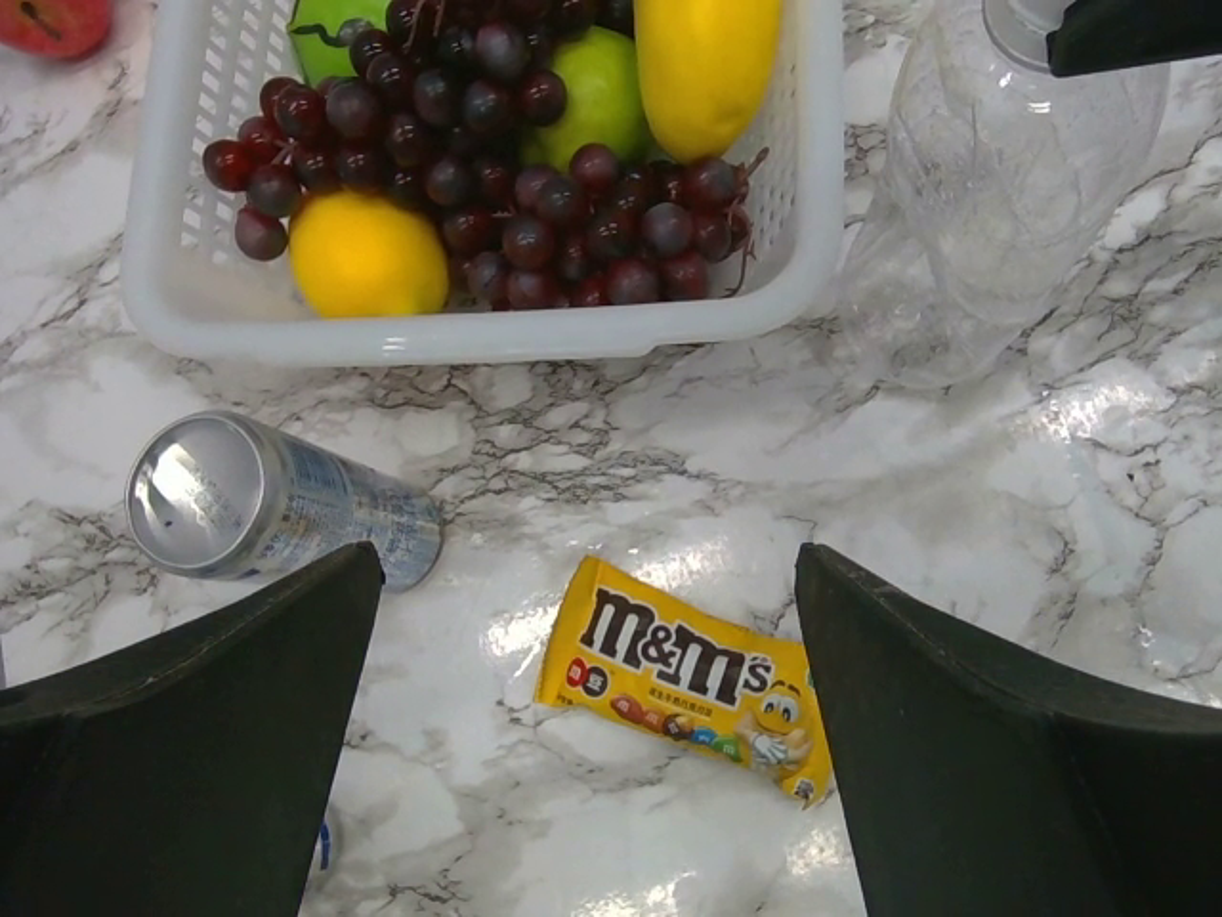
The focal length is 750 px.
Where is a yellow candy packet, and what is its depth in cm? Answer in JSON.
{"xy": [634, 658], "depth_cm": 30.5}
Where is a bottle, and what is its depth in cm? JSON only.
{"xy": [1012, 161], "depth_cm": 17.2}
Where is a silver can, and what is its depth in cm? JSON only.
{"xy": [231, 497], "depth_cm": 21.8}
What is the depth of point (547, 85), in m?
0.281
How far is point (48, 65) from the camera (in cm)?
45.1
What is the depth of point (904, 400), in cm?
32.7
